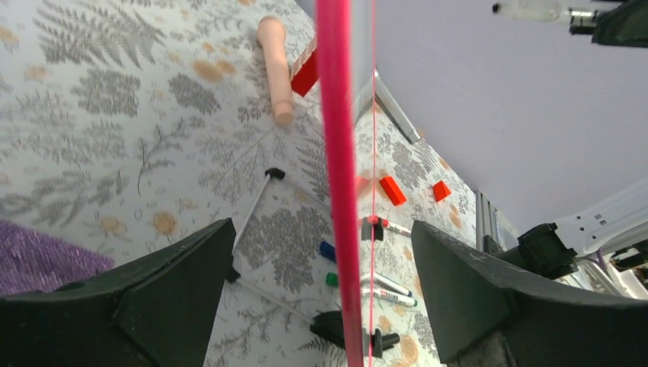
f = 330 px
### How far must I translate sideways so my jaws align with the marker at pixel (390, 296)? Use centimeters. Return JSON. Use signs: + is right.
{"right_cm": 7.7}

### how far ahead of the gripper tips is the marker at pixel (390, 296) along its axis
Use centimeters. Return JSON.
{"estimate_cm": 6.7}

